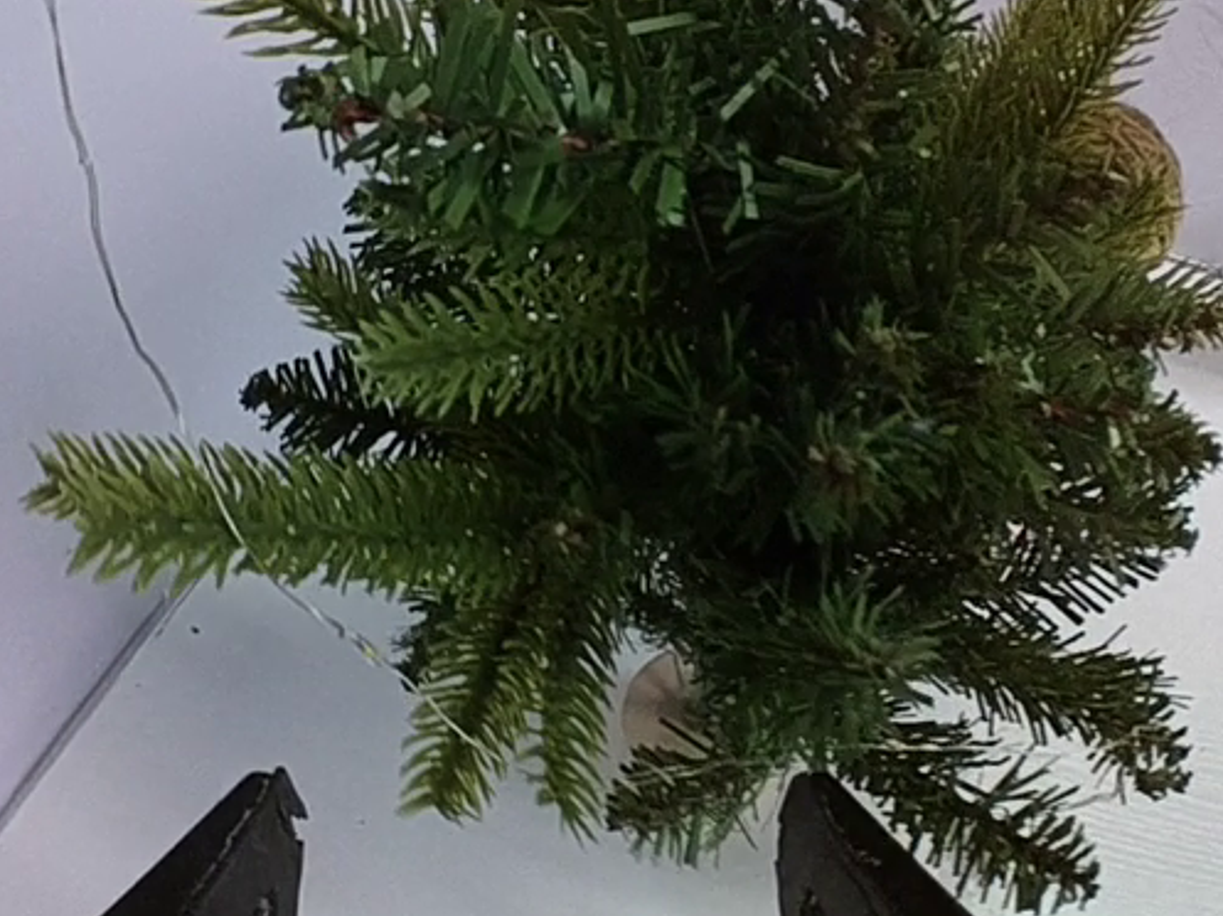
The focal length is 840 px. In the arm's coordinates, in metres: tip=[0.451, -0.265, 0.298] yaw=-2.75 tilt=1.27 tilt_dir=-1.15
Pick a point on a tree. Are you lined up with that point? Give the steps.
Tree: pixel (761, 148)
Going straight down, the gripper lands: below the image
Error right in the image ≈ 0.038 m
Error up in the image ≈ 0.081 m
Image right, in the arm's axes = (cos(yaw), sin(yaw)) = (cos(-2.75), sin(-2.75)) = (-0.924, -0.382)
Image up, in the arm's axes = (-sin(yaw), cos(yaw)) = (0.382, -0.924)
Move = error right · image right + error up · image up = 0.038 · (-0.924, -0.382) + 0.081 · (0.382, -0.924) = (-0.004, -0.089) m
New position = tip + move = (0.451, -0.265) + (-0.004, -0.089) = (0.447, -0.354) m
Length of the move = √((-0.004)² + (-0.089)²) = 0.089 m
Lined up (within 0.02 m)? 0.089 ≥ 0.02, so no
